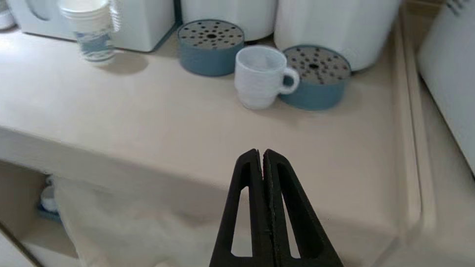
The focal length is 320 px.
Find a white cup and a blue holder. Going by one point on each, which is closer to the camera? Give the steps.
White cup: at (263, 69), depth ≈ 50.0 cm
Blue holder: at (210, 38), depth ≈ 55.8 cm
Compare the depths: 50.0 < 55.8
Closer to the camera: white cup
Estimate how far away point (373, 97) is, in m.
0.54
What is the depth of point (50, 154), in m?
0.47
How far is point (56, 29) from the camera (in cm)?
60.4
